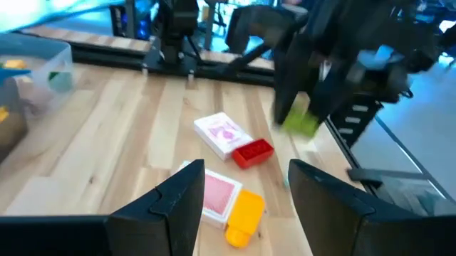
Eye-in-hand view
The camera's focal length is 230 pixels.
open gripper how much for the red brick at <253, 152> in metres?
0.037 meters

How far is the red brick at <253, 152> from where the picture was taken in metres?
0.372 meters

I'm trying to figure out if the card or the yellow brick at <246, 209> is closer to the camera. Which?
the yellow brick

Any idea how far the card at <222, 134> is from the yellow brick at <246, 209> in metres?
0.158 meters

